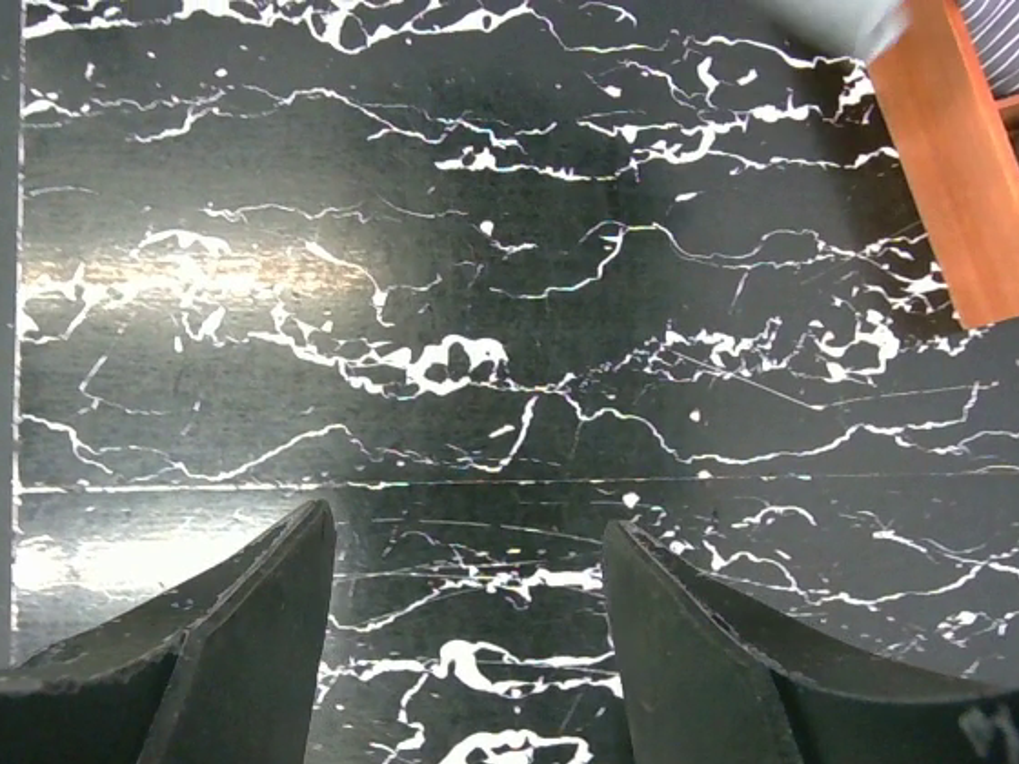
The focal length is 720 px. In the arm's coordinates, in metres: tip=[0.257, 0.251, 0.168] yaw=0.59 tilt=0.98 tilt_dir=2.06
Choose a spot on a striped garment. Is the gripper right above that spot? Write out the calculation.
Striped garment: at (1005, 50)
Going straight down, the gripper lands at: (410, 529)
Offset right in the image ≈ 0.253 m
Offset up in the image ≈ 0.205 m
Image right, in the arm's axes = (cos(yaw), sin(yaw)) = (cos(0.59), sin(0.59)) = (0.831, 0.556)
Image up, in the arm's axes = (-sin(yaw), cos(yaw)) = (-0.556, 0.831)
Move = offset right × image right + offset up × image up = 0.253 × (0.831, 0.556) + 0.205 × (-0.556, 0.831) = (0.096, 0.311) m
New position = tip + move = (0.257, 0.251) + (0.096, 0.311) = (0.353, 0.562) m
Length of the move = √(0.096² + 0.311²) = 0.325 m
Lined up (within 0.02 m)? 0.325 ≥ 0.02, so no
